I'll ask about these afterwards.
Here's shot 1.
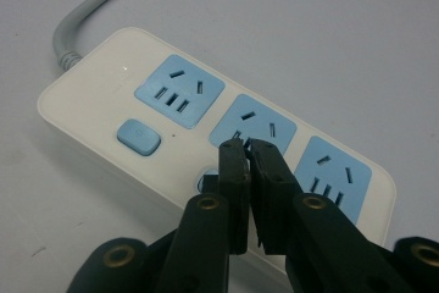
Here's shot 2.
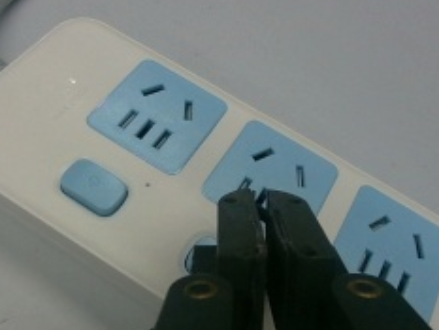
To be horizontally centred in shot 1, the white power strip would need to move right.
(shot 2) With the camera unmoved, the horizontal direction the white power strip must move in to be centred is right.
